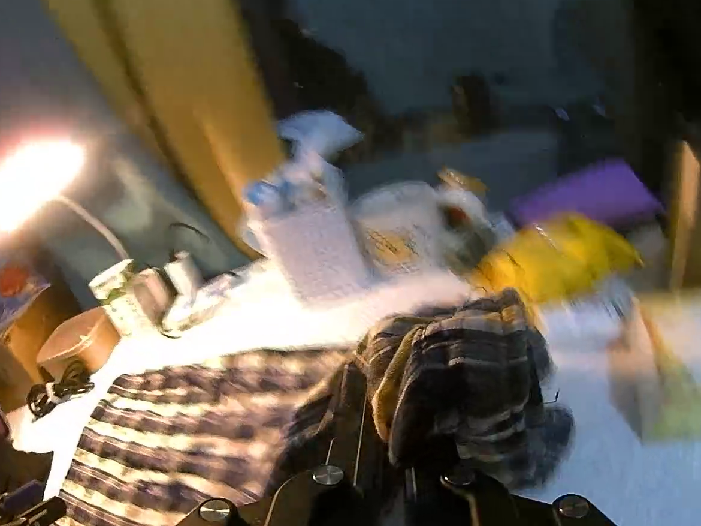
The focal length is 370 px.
To be in the horizontal centre of the wrist-camera image, the yellow bag @ [562, 258] would need to be nudged to the left.
The white basket @ [312, 244], when compared with the yellow bag @ [562, 258] in the photo, sits on the left.
